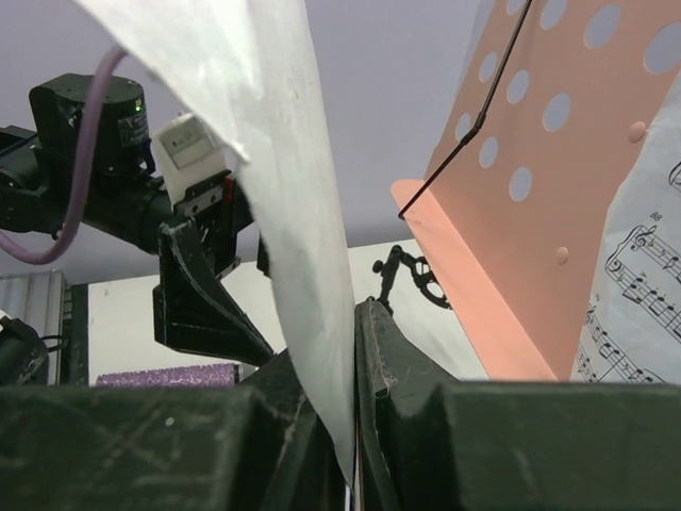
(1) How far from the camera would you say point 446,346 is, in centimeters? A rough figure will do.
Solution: 82 centimeters
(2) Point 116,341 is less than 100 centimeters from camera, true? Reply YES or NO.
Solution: YES
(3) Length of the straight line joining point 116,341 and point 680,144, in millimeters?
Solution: 766 millimeters
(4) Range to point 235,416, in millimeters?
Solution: 35 millimeters
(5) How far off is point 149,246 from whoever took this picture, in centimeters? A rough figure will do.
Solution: 36 centimeters
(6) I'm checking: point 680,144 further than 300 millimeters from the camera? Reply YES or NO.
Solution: NO
